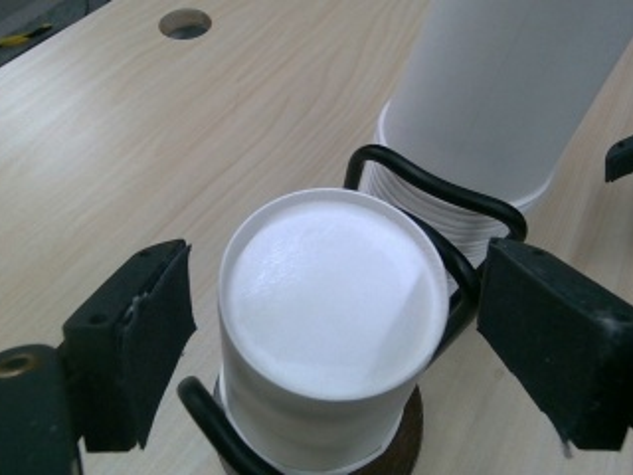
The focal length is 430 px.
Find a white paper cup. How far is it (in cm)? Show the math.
Location: (333, 299)
Edge pixels: (222, 331), (442, 331)
Size in pixels = 442 - 222 = 220 px
Actual size ≈ 5.3 cm
Depth = focal length * actual size / size in pixels = 430 * 5.3 / 220 = 10.4 cm
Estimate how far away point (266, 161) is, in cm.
31.4
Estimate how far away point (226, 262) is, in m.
0.105
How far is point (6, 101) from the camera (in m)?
0.336
